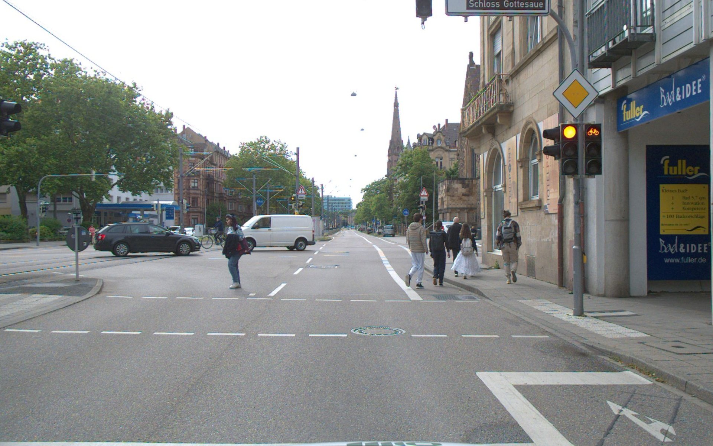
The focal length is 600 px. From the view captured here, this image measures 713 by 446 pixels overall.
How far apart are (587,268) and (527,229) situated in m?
3.79

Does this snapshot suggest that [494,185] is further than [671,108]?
Yes

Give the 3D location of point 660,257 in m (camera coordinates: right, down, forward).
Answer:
(6.13, 0.74, 12.36)

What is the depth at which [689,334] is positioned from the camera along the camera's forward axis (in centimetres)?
790

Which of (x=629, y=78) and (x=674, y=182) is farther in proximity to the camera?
(x=674, y=182)

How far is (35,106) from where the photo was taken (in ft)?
222

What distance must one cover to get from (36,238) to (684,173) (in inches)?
2419

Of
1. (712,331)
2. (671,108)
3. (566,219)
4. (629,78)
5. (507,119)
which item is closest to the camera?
(712,331)

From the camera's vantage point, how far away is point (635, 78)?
10.9m

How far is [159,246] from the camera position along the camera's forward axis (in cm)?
2708

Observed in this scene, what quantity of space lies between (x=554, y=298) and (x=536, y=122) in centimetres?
518

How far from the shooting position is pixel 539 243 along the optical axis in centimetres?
1537

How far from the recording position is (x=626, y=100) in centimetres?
1177

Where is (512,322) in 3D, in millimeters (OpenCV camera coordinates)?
(2326, 1514, 9277)

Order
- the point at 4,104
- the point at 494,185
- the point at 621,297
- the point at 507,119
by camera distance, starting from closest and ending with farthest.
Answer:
the point at 4,104
the point at 621,297
the point at 507,119
the point at 494,185

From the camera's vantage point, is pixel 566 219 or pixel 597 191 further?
pixel 566 219

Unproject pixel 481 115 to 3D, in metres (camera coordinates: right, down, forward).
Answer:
(3.96, -3.30, 19.97)

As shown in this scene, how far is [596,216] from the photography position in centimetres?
1240

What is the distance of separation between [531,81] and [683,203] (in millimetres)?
5224

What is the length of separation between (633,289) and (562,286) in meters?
1.61

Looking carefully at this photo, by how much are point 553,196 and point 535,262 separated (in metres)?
2.27

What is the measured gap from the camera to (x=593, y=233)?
1251 cm

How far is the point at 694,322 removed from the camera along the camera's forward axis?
889 cm
